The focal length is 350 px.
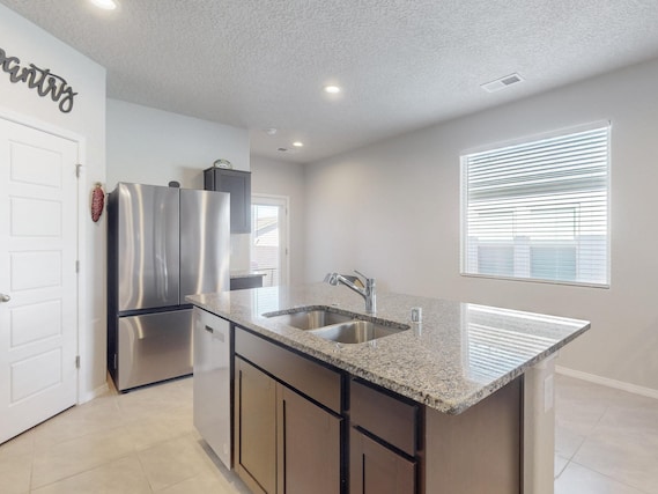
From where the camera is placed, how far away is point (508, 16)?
7.69 feet

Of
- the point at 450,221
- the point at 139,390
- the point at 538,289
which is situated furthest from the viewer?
the point at 450,221

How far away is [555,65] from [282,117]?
8.68 ft

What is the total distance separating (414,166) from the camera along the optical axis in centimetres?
469

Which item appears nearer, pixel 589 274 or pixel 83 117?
pixel 83 117

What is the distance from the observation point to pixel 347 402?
1183mm

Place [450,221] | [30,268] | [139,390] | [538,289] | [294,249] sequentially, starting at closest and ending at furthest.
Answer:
[30,268]
[139,390]
[538,289]
[450,221]
[294,249]

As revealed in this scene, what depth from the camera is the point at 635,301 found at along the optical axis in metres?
3.05

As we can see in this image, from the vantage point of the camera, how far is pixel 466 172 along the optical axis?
4203mm

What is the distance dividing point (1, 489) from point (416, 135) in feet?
16.0

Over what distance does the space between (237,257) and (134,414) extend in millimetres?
2386

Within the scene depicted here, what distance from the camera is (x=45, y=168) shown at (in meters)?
2.42

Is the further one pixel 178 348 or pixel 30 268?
pixel 178 348

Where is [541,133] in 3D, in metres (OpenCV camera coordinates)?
(2.05, -1.10, 3.53)

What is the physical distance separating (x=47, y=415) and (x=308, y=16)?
331 cm

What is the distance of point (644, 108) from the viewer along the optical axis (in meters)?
2.98

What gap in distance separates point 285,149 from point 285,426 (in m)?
4.67

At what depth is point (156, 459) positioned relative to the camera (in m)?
2.05

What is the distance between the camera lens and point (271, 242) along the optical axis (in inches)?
241

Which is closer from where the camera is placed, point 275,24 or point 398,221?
point 275,24

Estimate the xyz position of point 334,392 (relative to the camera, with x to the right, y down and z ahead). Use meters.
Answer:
(0.02, 0.50, 1.22)

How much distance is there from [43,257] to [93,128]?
1124 millimetres

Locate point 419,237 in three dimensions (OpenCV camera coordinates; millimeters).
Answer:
(1155, -118, 4636)
